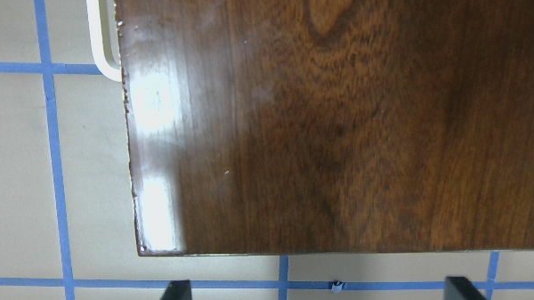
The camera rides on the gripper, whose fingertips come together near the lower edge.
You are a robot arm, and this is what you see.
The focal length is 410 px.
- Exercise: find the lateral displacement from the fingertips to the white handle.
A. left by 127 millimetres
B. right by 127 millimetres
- A
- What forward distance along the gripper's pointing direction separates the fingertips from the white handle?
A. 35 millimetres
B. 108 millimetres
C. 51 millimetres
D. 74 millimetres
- B
